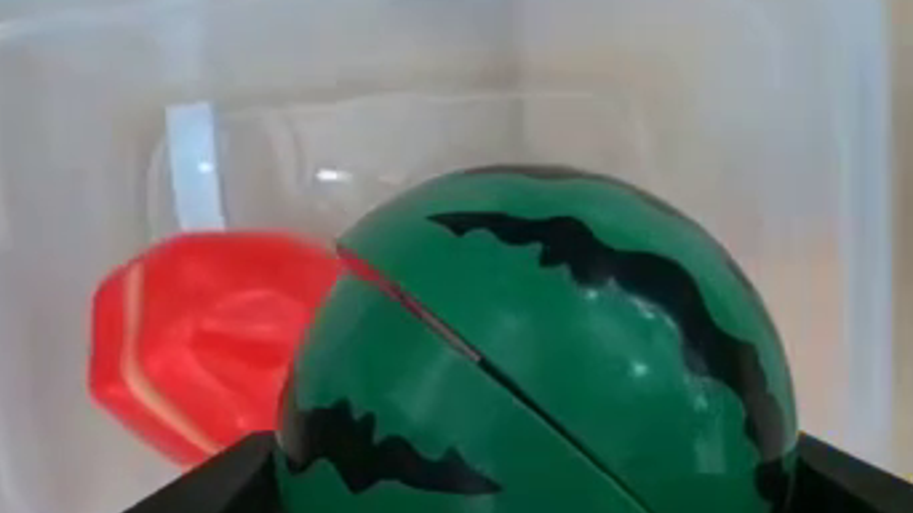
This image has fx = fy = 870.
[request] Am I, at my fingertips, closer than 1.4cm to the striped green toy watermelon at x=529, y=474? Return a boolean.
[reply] false
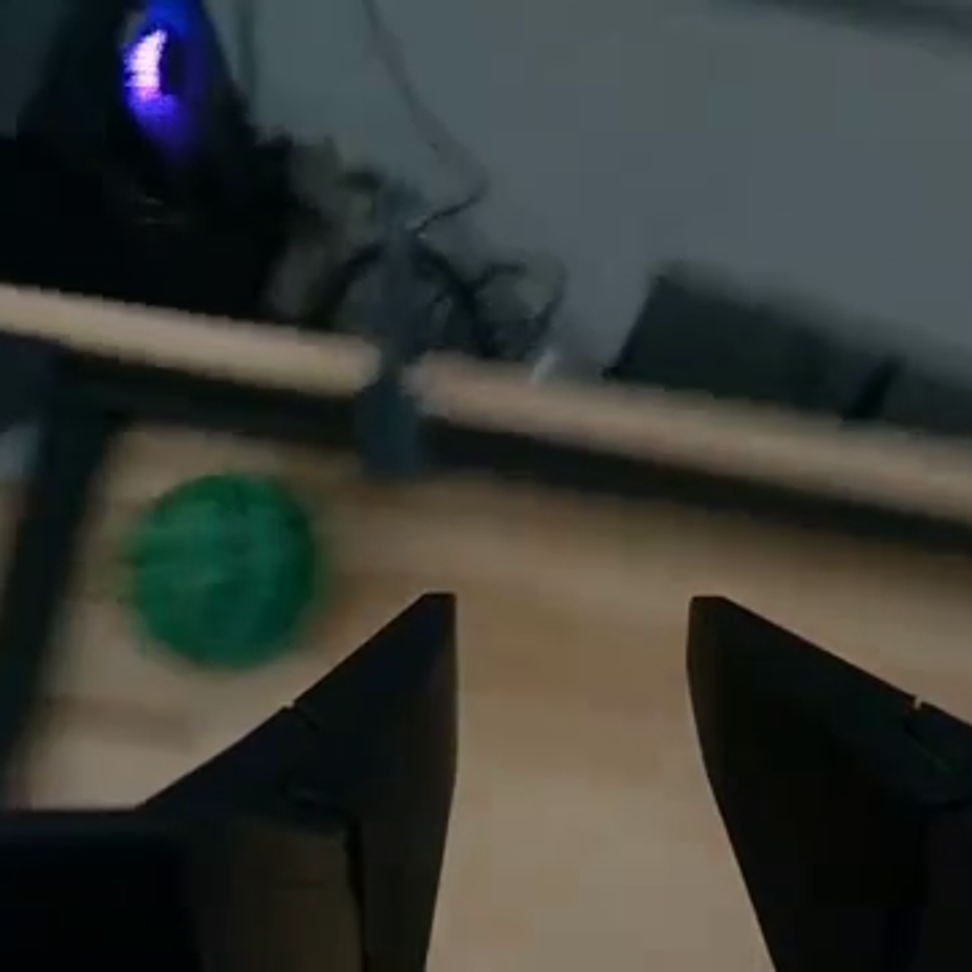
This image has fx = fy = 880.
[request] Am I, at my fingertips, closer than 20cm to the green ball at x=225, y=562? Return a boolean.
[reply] true
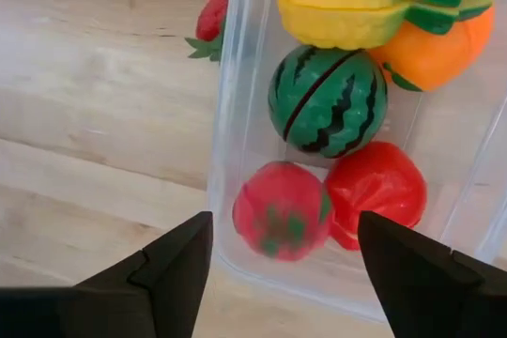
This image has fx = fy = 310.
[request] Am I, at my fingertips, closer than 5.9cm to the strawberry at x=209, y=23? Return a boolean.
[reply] false
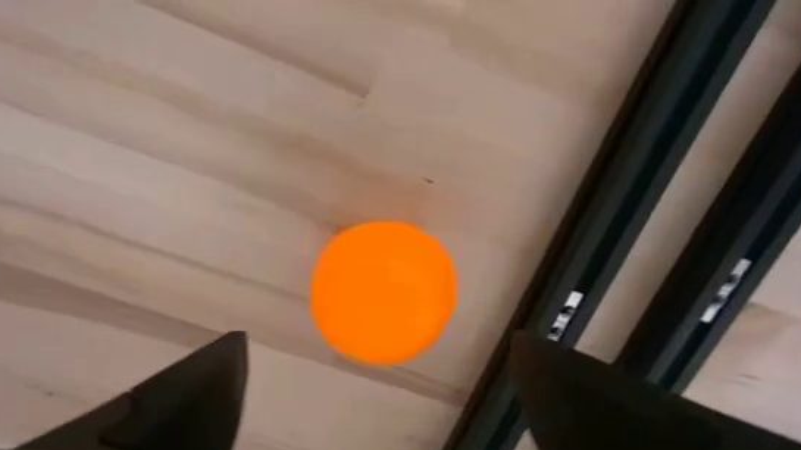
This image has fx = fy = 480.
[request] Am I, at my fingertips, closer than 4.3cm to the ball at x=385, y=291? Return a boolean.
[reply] false
